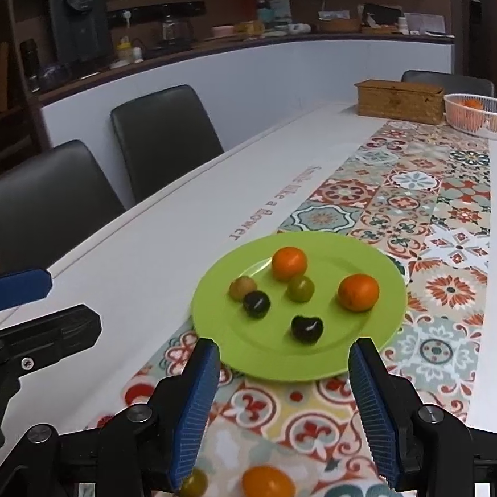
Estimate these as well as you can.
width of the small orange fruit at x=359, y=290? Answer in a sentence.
The small orange fruit at x=359, y=290 is approximately 40 millimeters in width.
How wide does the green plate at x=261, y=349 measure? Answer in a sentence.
The true width of the green plate at x=261, y=349 is 212 millimeters.
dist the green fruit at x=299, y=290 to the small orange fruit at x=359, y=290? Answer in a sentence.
Measured point to point, the green fruit at x=299, y=290 and the small orange fruit at x=359, y=290 are 62 millimeters apart.
